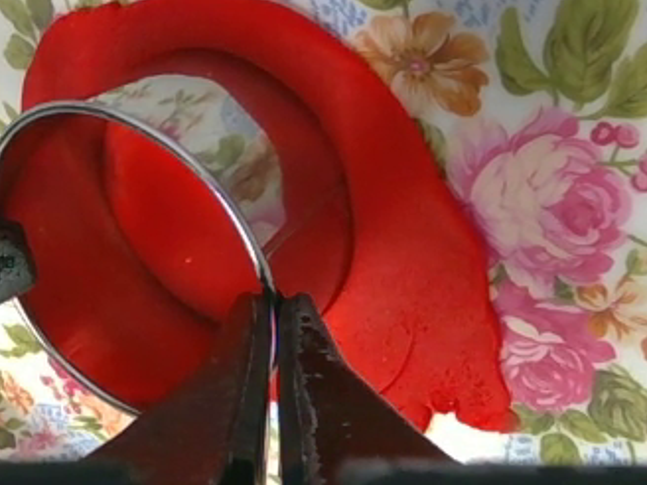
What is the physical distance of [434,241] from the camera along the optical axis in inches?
6.29

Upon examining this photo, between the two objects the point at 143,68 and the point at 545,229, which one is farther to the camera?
the point at 143,68

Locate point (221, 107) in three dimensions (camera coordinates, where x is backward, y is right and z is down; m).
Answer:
(-0.155, -0.019, -0.025)

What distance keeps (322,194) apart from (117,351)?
0.206 ft

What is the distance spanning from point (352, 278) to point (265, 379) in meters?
0.066

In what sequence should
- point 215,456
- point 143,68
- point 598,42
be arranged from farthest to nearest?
point 143,68, point 598,42, point 215,456

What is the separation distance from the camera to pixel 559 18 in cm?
13.2

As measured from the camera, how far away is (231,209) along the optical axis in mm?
139

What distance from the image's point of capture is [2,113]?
212 millimetres

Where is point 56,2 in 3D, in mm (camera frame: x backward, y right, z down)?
(-184, -60, -53)

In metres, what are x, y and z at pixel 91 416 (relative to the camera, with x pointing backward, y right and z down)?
(-0.256, -0.070, 0.053)

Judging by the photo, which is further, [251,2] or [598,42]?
[251,2]

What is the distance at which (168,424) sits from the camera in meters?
0.088

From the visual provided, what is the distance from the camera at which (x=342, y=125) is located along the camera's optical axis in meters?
0.157

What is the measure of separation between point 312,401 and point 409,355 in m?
0.079

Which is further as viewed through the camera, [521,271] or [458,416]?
[458,416]

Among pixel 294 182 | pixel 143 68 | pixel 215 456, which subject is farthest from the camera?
pixel 143 68

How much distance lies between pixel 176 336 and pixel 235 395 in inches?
3.81

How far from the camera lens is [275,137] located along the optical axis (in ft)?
0.509

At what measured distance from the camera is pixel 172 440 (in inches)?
3.29

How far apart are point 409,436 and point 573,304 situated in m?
0.076

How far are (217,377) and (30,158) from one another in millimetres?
86

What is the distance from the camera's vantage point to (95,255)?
0.618 feet
